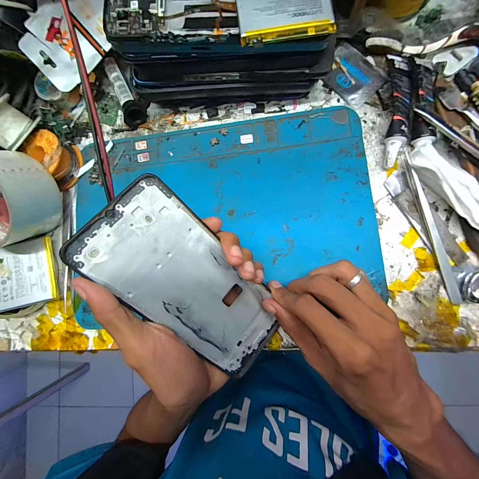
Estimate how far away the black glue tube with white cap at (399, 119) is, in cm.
20.2
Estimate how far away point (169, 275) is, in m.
0.162
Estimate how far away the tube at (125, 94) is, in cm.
23.8
